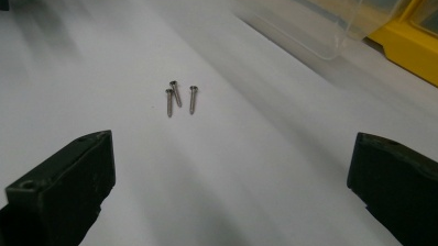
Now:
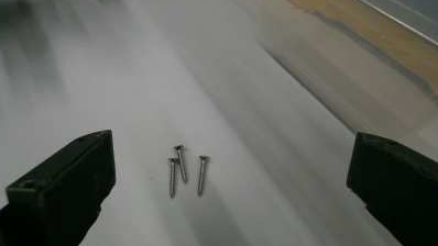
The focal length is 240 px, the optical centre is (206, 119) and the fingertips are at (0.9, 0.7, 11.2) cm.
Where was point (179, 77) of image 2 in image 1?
[171, 39]
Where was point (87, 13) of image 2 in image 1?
[91, 1]
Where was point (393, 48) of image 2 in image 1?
[335, 6]
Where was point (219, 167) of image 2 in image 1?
[206, 95]
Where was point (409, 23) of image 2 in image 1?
out of view
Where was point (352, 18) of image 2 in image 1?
out of view
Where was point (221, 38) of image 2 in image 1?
[204, 12]
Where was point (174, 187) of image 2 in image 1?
[171, 109]
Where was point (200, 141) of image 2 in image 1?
[189, 77]
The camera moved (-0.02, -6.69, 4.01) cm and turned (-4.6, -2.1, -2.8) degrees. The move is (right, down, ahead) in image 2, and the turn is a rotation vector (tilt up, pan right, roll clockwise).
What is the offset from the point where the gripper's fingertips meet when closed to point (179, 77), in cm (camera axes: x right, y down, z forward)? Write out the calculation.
In image 1: (171, 39)
Lens distortion: small
Corrected for the turn = (171, 39) rotated by (4.6, 2.1, 2.8) degrees = (184, 16)
Parallax in y = 16 - 77 = -61 px
Pixels from centre = 16 - 119 = -103 px
Depth = (focal length * move down - pixels from centre * move ahead) / parallax = (240 * (-6.69) - (-103) * 4.01) / (-61) = (-1605.6 - (-413.03)) / (-61) = -1192.57 / (-61) = 19.6 cm
Right of the camera = (x - centre x) * depth / focal length = (179 - 206) * 19.6 / 240 = -2.2 cm
Down from the camera = (y - centre y) * depth / focal length = (77 - 119) * 19.6 / 240 = -3.4 cm
From the fingertips = (right, down, depth) - fingertips = (-2.2, -3.4, 19.6) - (0.9, 0.7, 11.2) = (-3.1, -4.1, 8.4) cm
Is that point where the fingertips would close? no
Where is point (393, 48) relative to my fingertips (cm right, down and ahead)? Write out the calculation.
In image 1: (335, 6)
Lens distortion: small
Corrected for the turn = (335, 6) rotated by (4.6, 2.1, 2.8) degrees = (359, -14)
Parallax in y = -14 - 48 = -62 px
Pixels from centre = -14 - 119 = -133 px
Depth = (focal length * move down - pixels from centre * move ahead) / parallax = (240 * (-6.69) - (-133) * 4.01) / (-62) = (-1605.6 - (-533.33)) / (-62) = -1072.27 / (-62) = 17.3 cm
Right of the camera: about 13.6 cm
Down from the camera: about -5.2 cm
From the fingertips = (right, down, depth) - fingertips = (13.6, -5.2, 17.3) - (0.9, 0.7, 11.2) = (12.7, -5.9, 6.1) cm
Is that point where the fingertips would close? no
